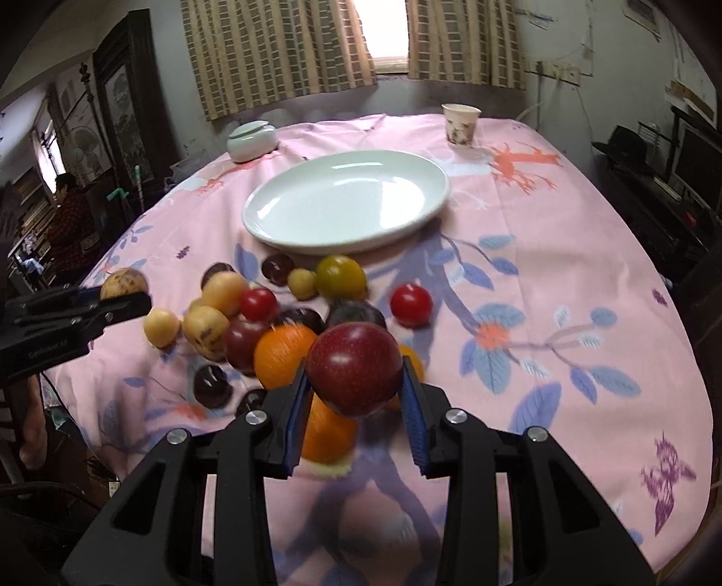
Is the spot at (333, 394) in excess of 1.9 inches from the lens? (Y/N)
Y
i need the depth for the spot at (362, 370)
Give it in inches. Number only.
3.6
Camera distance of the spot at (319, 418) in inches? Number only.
5.2
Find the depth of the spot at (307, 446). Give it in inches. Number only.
5.1
